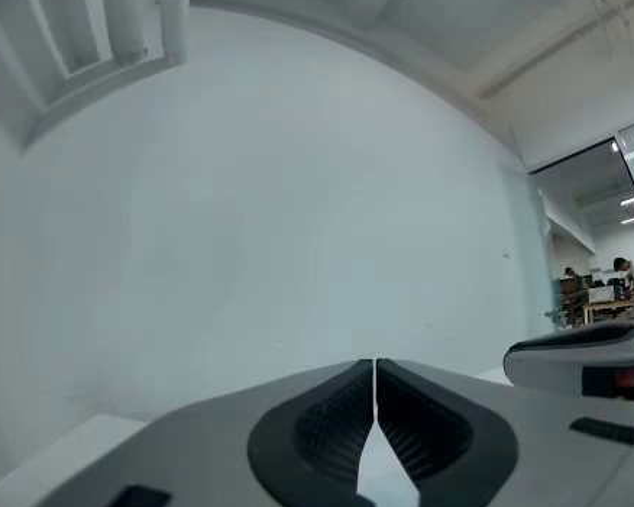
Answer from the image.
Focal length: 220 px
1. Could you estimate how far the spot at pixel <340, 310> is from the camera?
26.3 inches
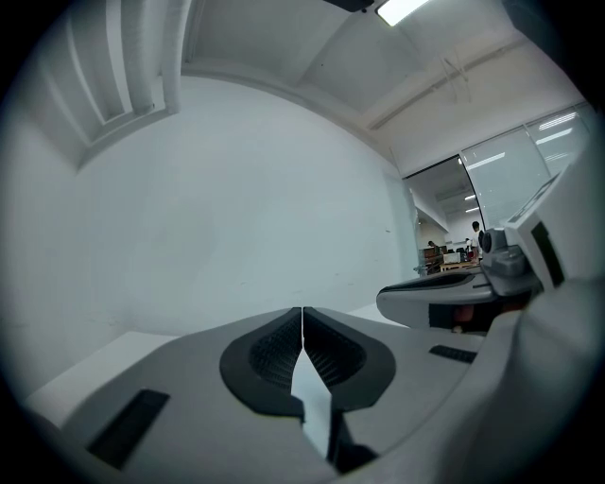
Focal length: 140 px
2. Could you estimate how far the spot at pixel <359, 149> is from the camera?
48.8 inches
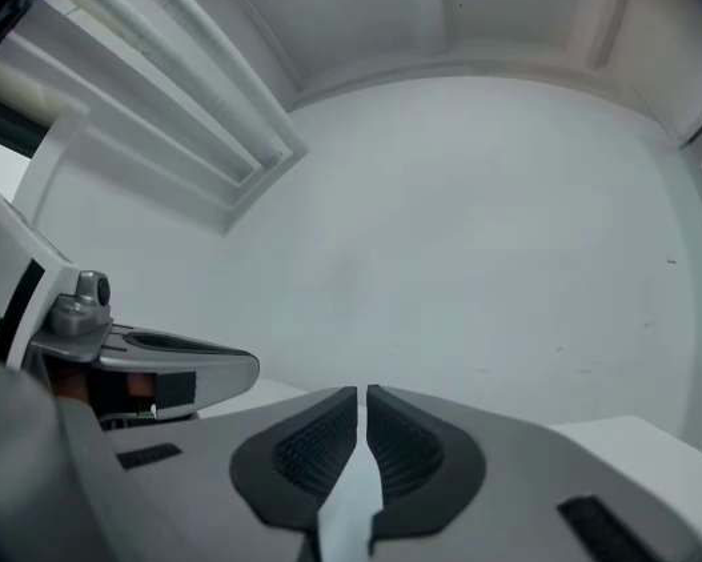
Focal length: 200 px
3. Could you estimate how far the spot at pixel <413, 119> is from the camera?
29.3 inches
